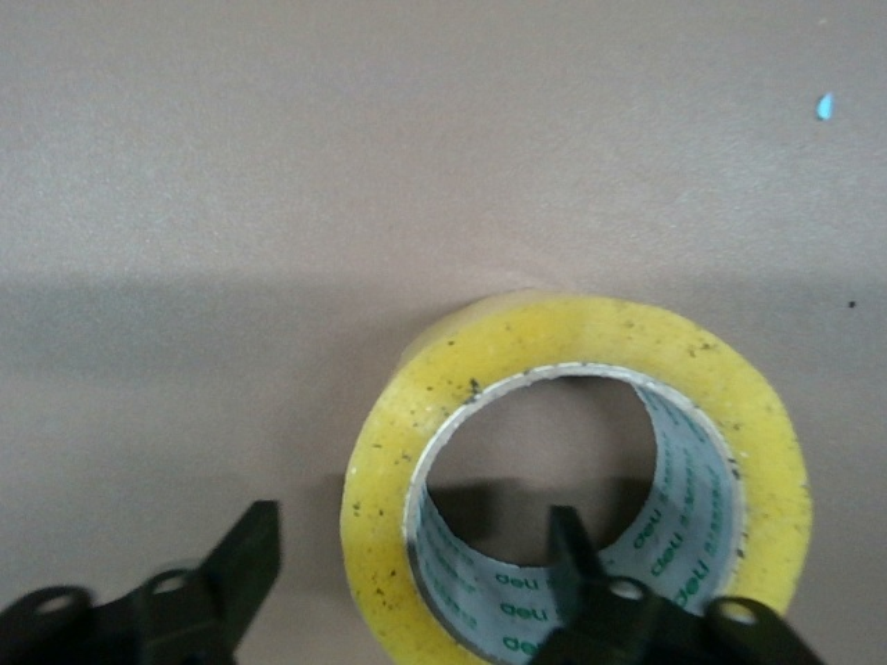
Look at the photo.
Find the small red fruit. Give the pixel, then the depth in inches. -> Small red fruit not visible.
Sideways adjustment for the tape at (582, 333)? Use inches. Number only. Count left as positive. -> -1.6
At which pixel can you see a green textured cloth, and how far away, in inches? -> Not in this picture.
